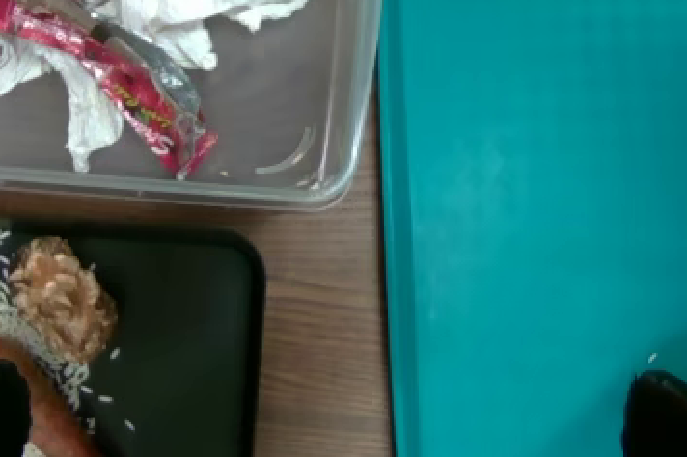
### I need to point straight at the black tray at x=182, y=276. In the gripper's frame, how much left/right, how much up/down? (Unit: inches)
left by 3.2 inches, down by 5.1 inches

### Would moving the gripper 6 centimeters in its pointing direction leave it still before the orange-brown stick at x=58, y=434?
yep

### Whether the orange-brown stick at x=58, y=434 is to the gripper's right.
nope

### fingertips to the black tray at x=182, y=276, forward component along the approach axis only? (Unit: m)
0.214 meters

